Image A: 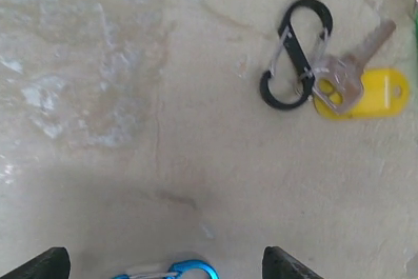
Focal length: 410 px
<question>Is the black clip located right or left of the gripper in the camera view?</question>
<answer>right</answer>
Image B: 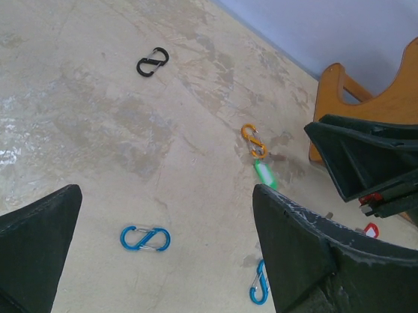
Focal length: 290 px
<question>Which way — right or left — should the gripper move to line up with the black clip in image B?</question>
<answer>left</answer>
